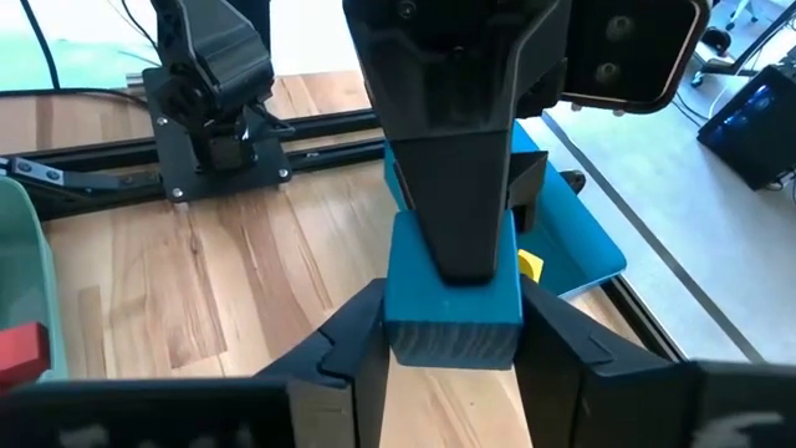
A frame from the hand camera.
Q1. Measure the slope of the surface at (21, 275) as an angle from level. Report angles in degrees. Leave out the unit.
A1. 2

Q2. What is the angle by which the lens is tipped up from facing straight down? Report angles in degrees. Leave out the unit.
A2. 38

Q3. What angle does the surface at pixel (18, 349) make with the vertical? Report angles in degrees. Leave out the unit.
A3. 85

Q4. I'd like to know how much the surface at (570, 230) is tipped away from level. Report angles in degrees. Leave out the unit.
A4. 88

